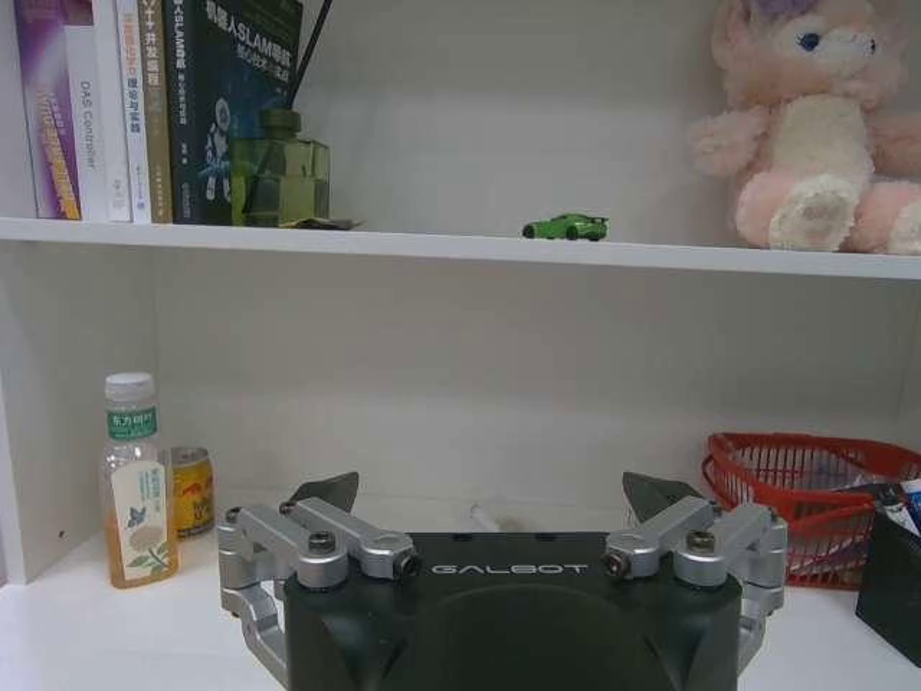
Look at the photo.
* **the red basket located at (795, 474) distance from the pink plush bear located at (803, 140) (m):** 0.418
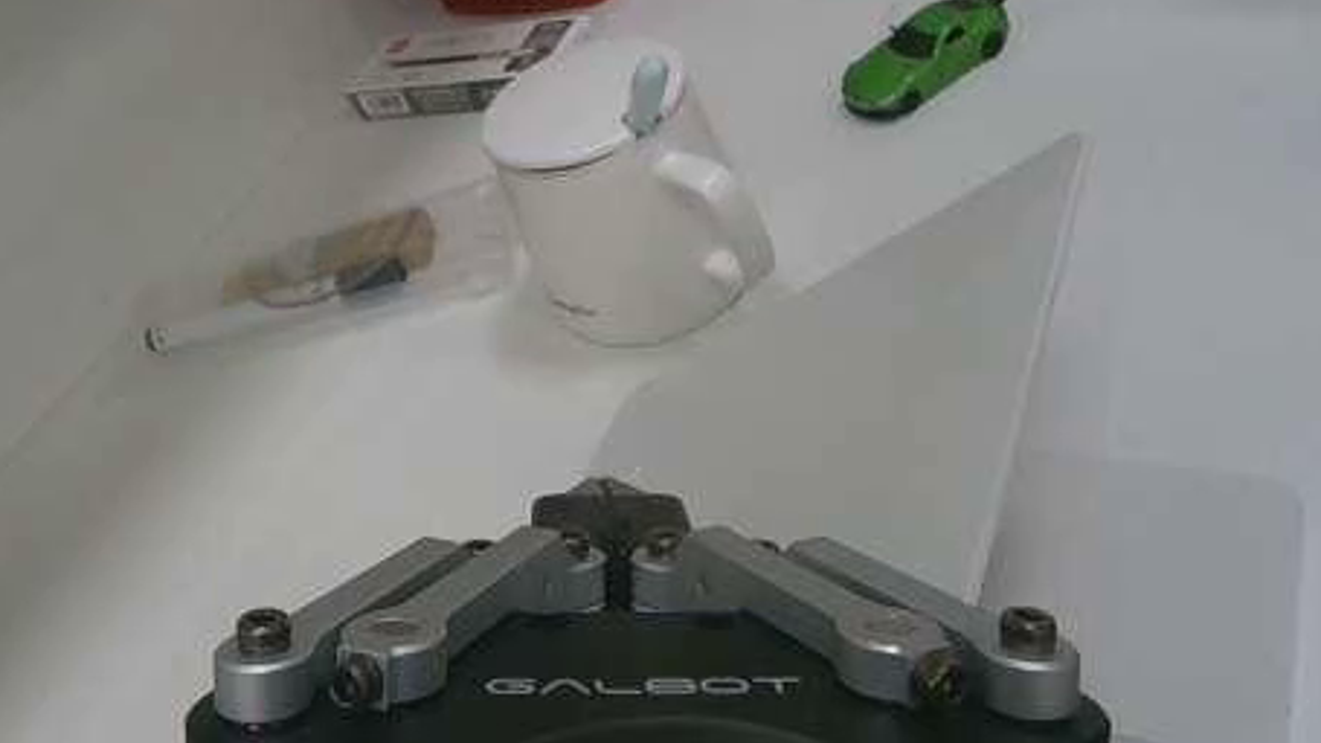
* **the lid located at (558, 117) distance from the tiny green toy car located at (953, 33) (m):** 0.201
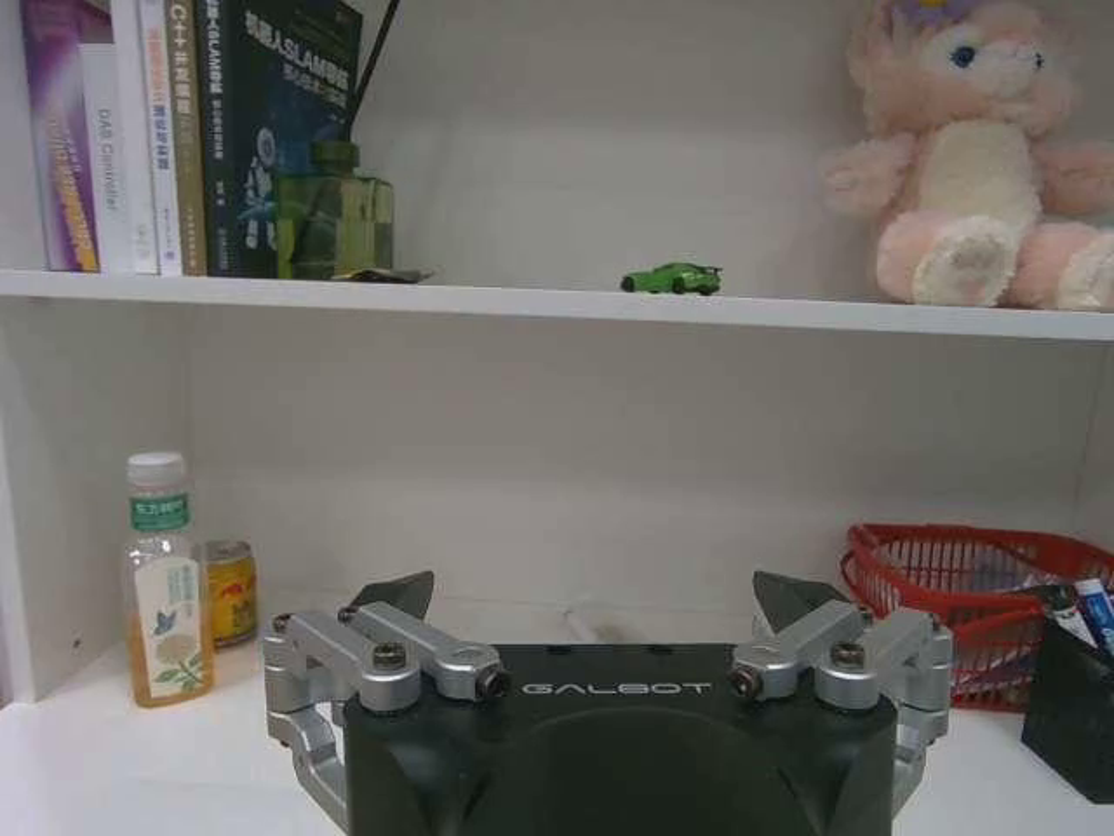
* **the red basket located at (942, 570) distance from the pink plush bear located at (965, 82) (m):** 0.476
